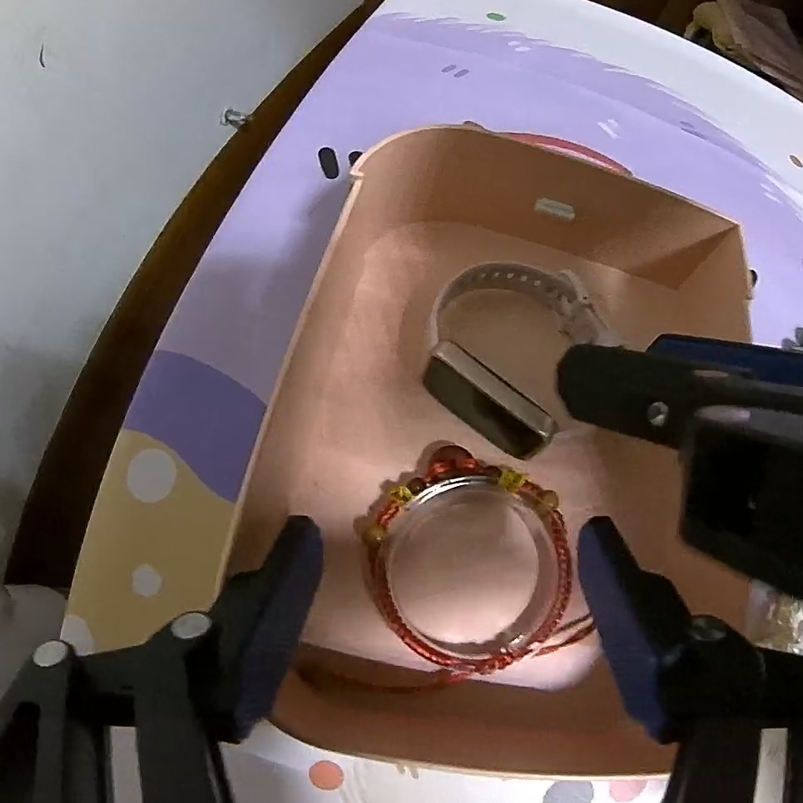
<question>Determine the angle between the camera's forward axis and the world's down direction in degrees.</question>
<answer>21°</answer>
